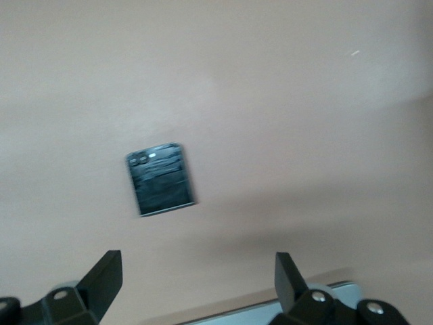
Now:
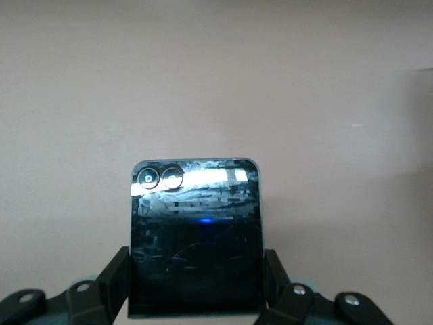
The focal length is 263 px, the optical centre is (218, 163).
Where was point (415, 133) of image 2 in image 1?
[422, 54]
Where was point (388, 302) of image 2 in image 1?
[390, 232]
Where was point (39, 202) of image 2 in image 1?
[46, 162]
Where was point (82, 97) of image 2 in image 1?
[69, 57]
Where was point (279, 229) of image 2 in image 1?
[275, 168]
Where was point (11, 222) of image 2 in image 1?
[26, 182]
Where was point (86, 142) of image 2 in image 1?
[79, 102]
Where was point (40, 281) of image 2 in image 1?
[59, 232]
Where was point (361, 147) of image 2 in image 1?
[360, 77]
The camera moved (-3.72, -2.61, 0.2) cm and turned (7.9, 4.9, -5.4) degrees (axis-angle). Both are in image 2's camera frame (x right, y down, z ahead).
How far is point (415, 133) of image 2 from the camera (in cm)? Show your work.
Same point in image 1: (422, 54)
Lens distortion: small
With the camera's turn undone = (422, 54) rotated by (-7.9, -4.9, 5.4) degrees = (388, 116)
Disparity in x = 388 − 415 = -27 px
Pixels from centre = 388 − 218 = 170 px
Depth = (focal length × move right − pixels from centre × move ahead) / disparity = (263 × (-3.72) − 170 × 0.2) / (-27) = (-978.36 − 34) / (-27) = -1012.36 / (-27) = 37.5 cm
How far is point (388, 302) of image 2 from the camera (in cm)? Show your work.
Same point in image 1: (390, 232)
Lens distortion: small
With the camera's turn undone = (390, 232) rotated by (-7.9, -4.9, 5.4) degrees = (358, 283)
Disparity in x = 358 − 388 = -30 px
Pixels from centre = 358 − 218 = 140 px
Depth = (focal length × move right − pixels from centre × move ahead) / disparity = (263 × (-3.72) − 140 × 0.2) / (-30) = (-978.36 − 28) / (-30) = -1006.36 / (-30) = 33.5 cm
